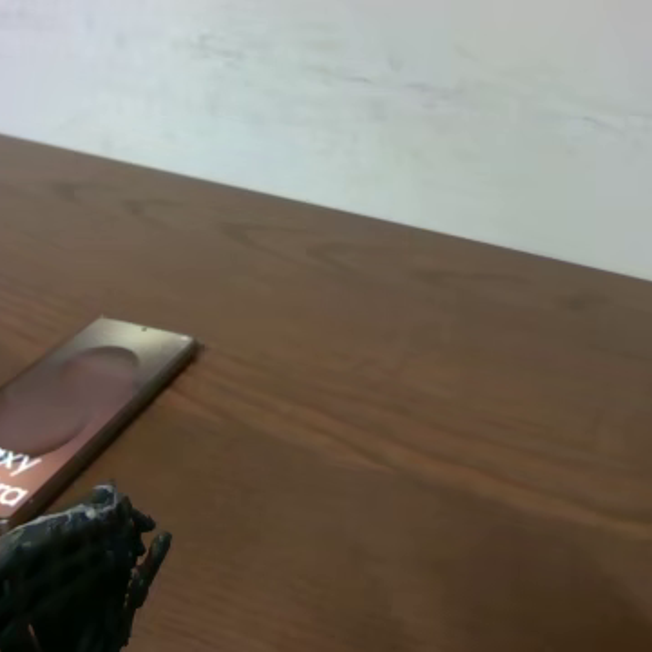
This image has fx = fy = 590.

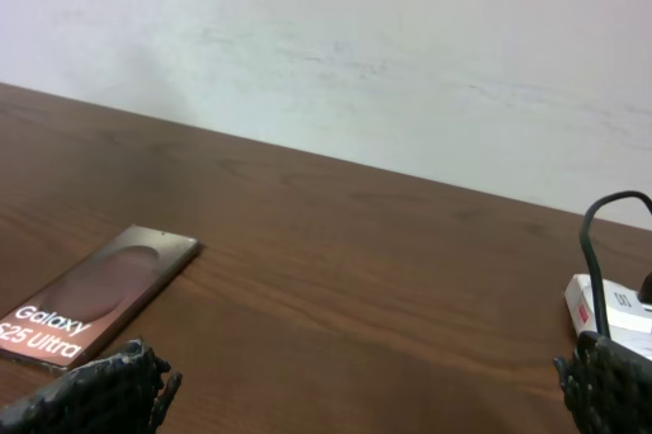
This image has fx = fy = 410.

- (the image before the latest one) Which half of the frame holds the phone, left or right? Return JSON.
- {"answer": "left"}
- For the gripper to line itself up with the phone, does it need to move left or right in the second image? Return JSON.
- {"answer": "left"}
